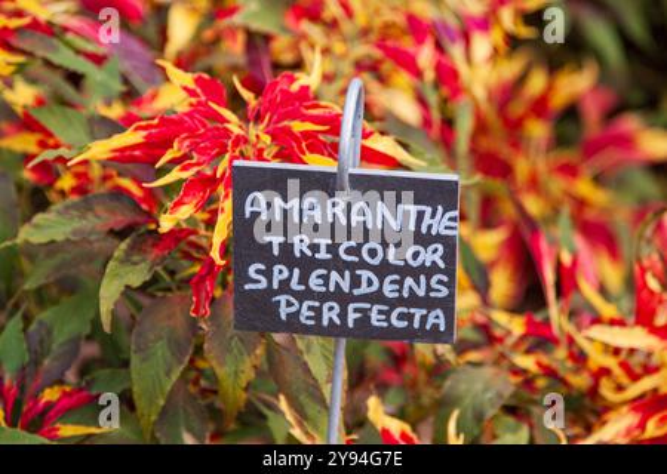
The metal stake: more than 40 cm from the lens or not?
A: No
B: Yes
B
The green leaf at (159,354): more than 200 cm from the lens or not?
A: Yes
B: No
B
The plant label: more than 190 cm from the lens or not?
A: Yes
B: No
B
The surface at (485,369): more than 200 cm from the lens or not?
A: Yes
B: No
B
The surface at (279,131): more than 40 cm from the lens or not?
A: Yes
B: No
A
